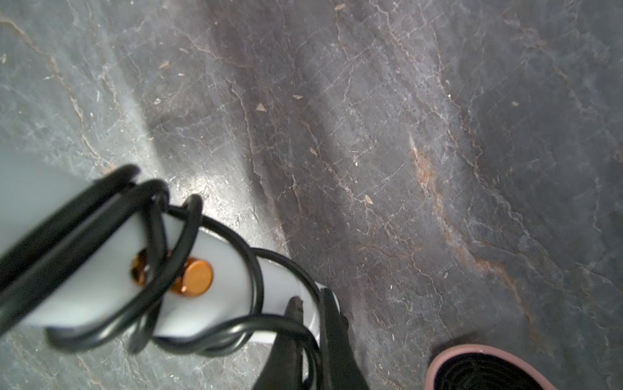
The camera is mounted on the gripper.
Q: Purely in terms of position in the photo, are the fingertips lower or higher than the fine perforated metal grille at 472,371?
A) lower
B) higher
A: B
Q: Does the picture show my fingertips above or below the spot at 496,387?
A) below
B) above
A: B
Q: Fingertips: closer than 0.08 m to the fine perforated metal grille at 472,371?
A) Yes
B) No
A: B
